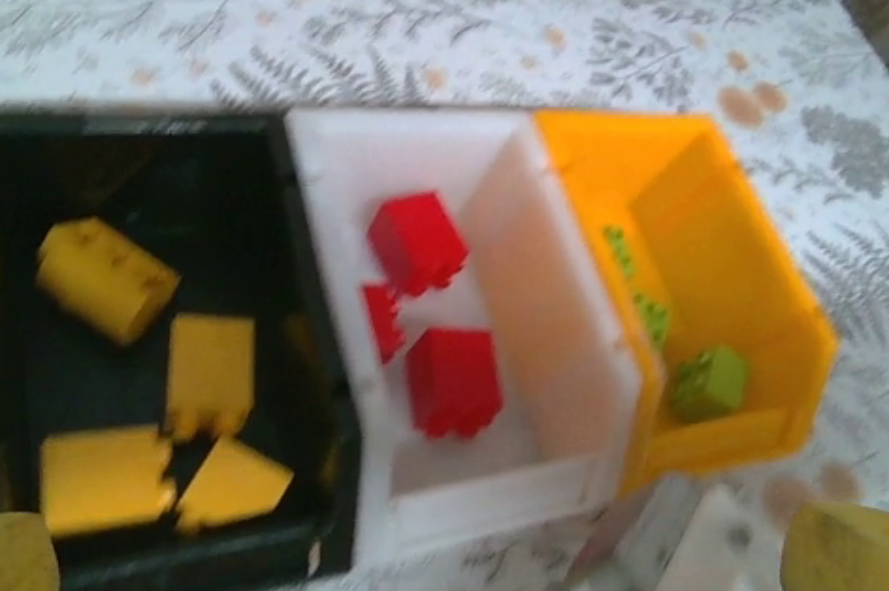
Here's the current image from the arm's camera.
Question: If we want the orange lego @ [98, 273] and the yellow brick @ [240, 484] less likely to touch, which way should the orange lego @ [98, 273] be nudged sideways in the picture, right or left?
Answer: left

Question: To slide the black bin @ [202, 189] toward the centre of the photo, which side of it should you push on, left or right?
Answer: left

